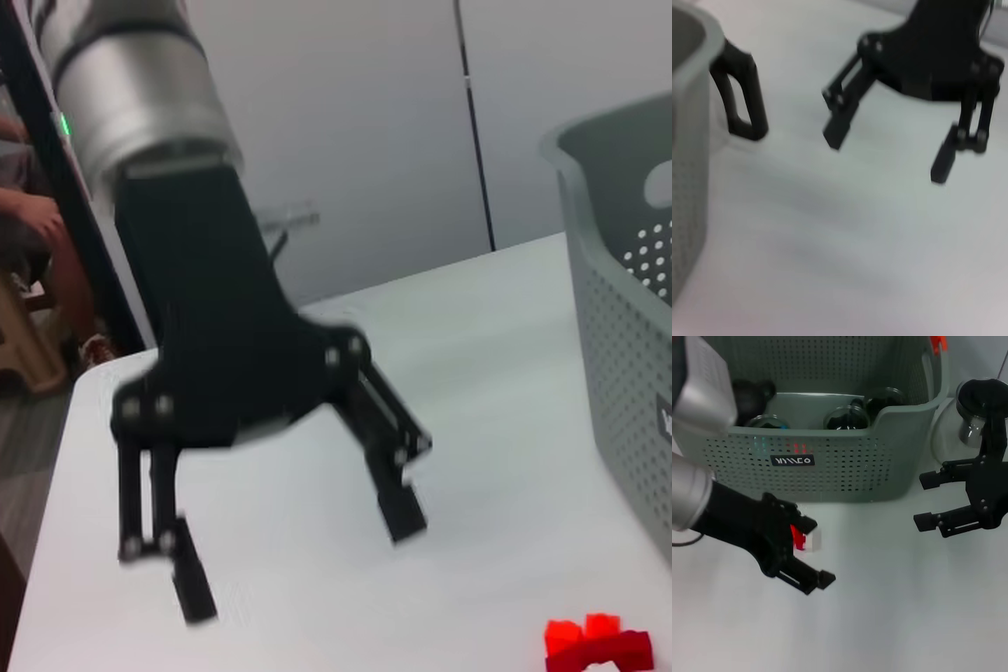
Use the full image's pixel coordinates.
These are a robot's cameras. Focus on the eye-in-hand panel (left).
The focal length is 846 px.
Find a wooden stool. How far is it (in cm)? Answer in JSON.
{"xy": [3, 317], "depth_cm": 231.1}
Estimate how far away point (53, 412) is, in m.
2.307
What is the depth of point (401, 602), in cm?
44.8
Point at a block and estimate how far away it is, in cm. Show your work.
Position in the image: (598, 647)
Edges: (545, 642), (650, 642)
Apparent span = 650 − 545 = 105 px
Real span ≈ 4.6 cm
Depth = focal length × real span / apparent span = 846 × 4.6 / 105 = 37.1 cm
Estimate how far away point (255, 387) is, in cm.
33.2
